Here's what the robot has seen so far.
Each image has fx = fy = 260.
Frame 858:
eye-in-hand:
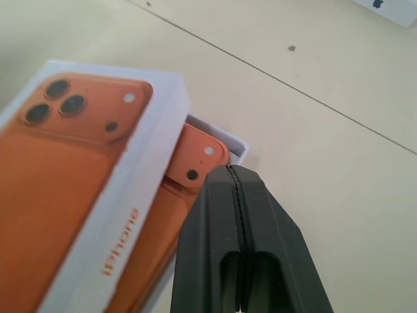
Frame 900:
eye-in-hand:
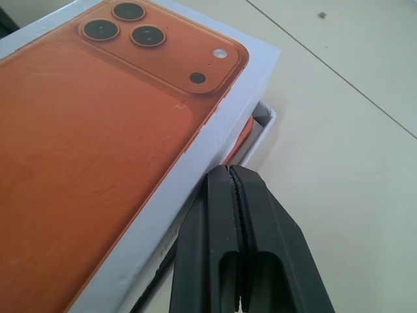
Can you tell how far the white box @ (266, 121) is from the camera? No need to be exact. Approx. 15 centimeters.
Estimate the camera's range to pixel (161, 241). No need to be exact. Approx. 7 centimeters.
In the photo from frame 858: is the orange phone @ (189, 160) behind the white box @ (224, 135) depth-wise Nope.
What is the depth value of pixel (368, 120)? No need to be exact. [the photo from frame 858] Approx. 22 centimeters.
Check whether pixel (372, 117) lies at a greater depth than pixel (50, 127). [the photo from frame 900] Yep.
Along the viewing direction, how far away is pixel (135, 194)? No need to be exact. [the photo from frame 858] Approx. 12 centimeters.
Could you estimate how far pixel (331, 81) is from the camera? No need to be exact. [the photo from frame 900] Approx. 20 centimeters.
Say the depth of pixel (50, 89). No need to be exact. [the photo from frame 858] Approx. 16 centimeters.
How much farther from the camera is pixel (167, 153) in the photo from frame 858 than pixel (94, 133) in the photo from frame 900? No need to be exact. 6 centimeters.
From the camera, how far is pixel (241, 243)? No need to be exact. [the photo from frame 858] Approx. 6 centimeters.
